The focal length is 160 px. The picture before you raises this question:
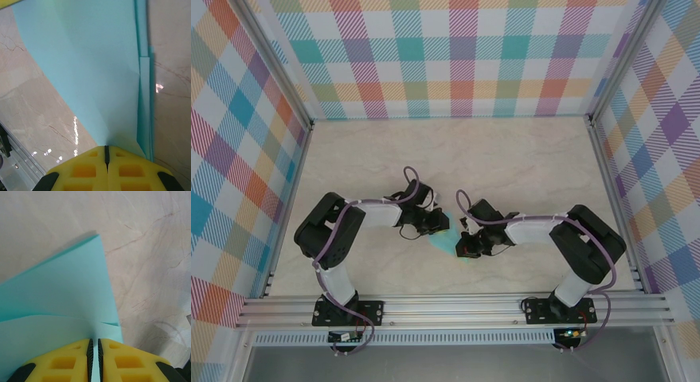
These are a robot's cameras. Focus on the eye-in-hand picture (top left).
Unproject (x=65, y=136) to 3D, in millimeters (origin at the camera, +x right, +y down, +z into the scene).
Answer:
(-24, 33, 127)

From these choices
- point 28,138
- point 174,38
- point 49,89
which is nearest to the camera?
point 174,38

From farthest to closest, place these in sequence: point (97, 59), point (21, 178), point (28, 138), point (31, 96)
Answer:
point (21, 178)
point (28, 138)
point (31, 96)
point (97, 59)

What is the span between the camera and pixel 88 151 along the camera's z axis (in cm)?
8.2

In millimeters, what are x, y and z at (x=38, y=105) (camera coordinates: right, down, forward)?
(-51, 9, 142)

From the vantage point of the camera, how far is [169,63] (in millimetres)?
52

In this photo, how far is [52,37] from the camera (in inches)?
3.47

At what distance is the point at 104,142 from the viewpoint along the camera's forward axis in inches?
3.58

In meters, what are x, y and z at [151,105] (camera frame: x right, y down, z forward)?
(0.023, 0.004, 0.063)

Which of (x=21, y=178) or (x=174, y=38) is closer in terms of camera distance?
(x=174, y=38)

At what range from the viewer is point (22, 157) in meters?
0.270

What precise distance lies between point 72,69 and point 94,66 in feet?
0.057

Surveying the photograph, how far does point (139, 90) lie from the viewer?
6.1cm

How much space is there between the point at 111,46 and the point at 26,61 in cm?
8.8

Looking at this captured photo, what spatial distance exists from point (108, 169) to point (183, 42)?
0.054 m

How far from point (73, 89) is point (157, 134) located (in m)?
0.052

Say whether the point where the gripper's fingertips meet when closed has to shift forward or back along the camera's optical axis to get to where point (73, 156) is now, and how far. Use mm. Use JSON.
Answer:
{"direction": "forward", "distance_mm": 39}

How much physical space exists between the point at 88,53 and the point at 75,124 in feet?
0.181

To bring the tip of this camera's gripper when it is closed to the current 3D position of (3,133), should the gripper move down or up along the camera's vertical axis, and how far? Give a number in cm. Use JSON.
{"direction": "down", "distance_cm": 3.3}

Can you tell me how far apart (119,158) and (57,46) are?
67mm

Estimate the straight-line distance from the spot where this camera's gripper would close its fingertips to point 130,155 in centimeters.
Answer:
2.1

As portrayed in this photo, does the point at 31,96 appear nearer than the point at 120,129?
No

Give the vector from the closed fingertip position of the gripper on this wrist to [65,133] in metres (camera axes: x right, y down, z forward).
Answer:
(-0.032, -0.005, 0.034)

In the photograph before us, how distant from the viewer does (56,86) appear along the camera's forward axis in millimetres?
107

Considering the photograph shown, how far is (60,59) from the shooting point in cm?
9.0

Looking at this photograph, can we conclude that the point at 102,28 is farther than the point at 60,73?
No

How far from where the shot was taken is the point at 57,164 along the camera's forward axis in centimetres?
16.4
